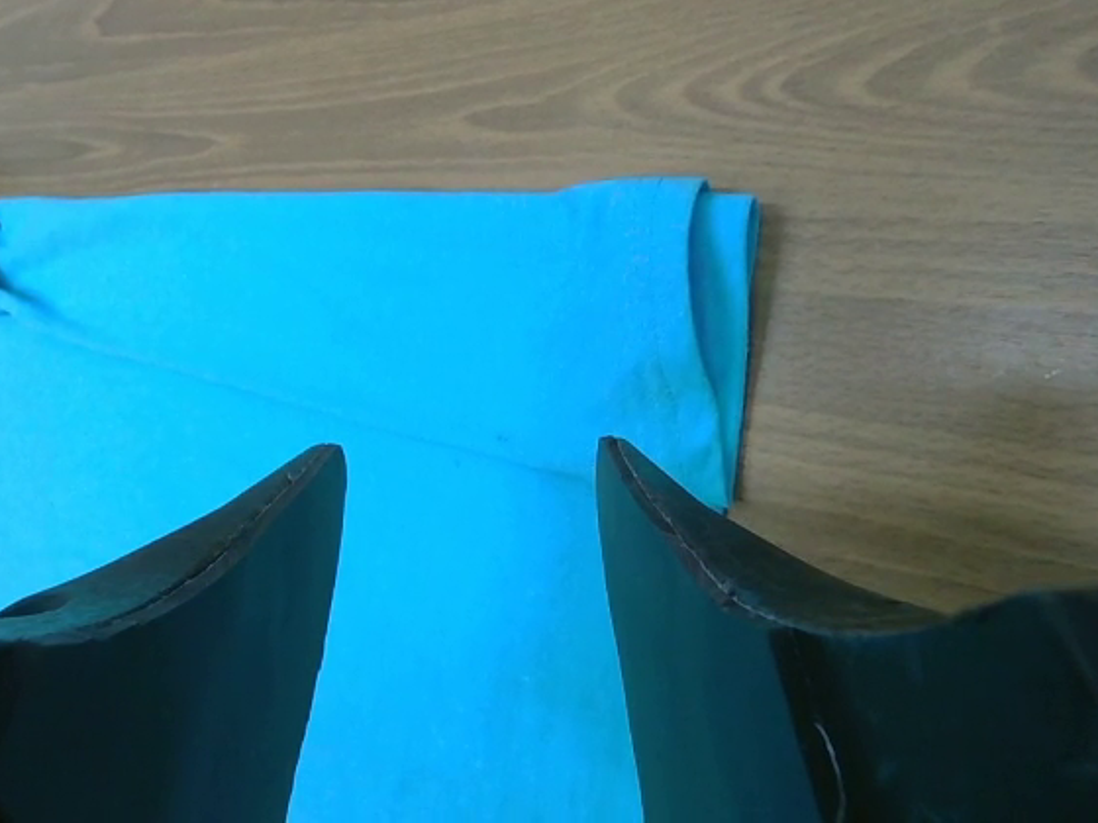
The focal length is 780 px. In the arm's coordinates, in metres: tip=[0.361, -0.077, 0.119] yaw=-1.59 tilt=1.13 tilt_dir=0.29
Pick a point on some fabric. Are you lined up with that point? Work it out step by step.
Fabric: at (102, 363)
Going straight down, the gripper lands at: (653, 466)
Gap right in the image ≈ -0.287 m
Gap up in the image ≈ 0.057 m
Image right, in the arm's axes = (cos(yaw), sin(yaw)) = (cos(-1.59), sin(-1.59)) = (-0.019, -1.000)
Image up, in the arm's axes = (-sin(yaw), cos(yaw)) = (1.000, -0.019)
Move = gap right × image right + gap up × image up = -0.287 × (-0.019, -1.000) + 0.057 × (1.000, -0.019) = (0.062, 0.286) m
Goal = tip + move = (0.361, -0.077) + (0.062, 0.286) = (0.423, 0.209) m
Length of the move = √(0.062² + 0.286²) = 0.293 m
Lined up (within 0.02 m)? 0.293 ≥ 0.02, so no
